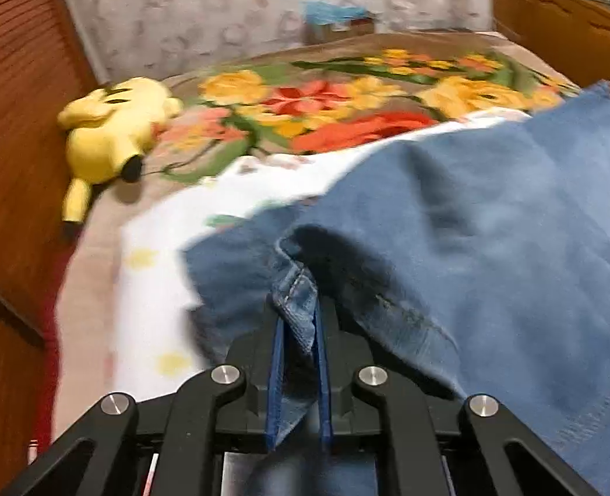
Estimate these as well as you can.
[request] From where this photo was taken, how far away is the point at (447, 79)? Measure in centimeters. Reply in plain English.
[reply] Relative to the camera, the point at (447, 79) sits at a depth of 89.7 centimeters.
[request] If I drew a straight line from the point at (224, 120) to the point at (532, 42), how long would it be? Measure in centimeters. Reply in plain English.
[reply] The segment joining the point at (224, 120) and the point at (532, 42) has a length of 167.3 centimeters.
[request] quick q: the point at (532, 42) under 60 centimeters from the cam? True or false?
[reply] false
